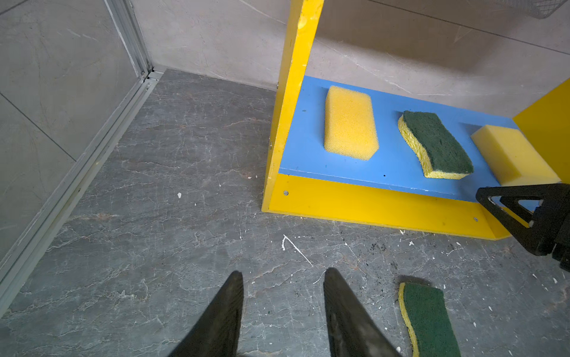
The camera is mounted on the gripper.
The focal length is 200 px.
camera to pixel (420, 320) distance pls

I'd say 12.1in.

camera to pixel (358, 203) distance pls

I'd say 16.0in.

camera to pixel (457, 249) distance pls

I'd say 16.0in.

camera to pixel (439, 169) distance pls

I'd say 11.0in.

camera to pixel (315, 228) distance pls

I'd say 14.7in.

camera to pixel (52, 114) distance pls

I'd say 13.9in.

